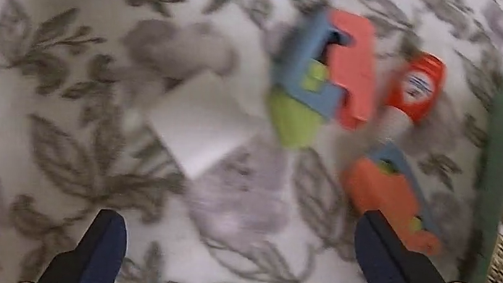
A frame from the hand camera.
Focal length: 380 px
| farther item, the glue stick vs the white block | The glue stick |
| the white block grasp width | 1.6 inches |
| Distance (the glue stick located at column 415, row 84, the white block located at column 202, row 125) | 5.3 inches |
